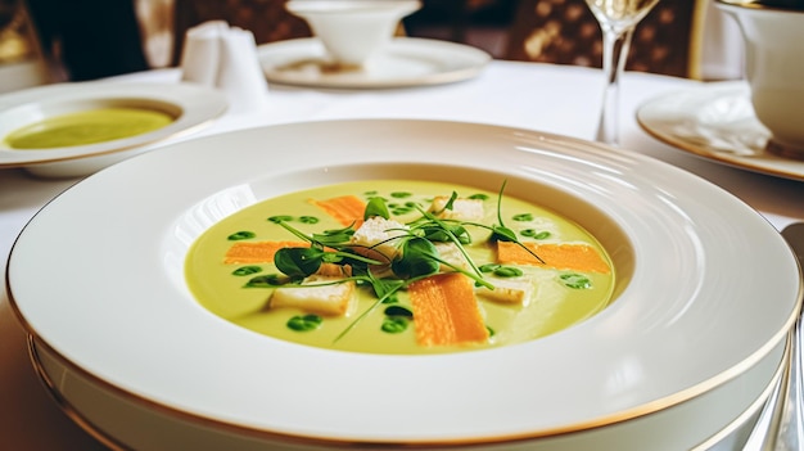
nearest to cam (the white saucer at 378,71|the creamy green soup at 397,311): creamy green soup
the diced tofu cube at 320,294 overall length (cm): 2.6
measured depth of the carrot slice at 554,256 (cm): 36.2
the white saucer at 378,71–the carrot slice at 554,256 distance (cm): 27.8
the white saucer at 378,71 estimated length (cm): 13.4
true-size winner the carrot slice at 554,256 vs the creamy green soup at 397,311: creamy green soup
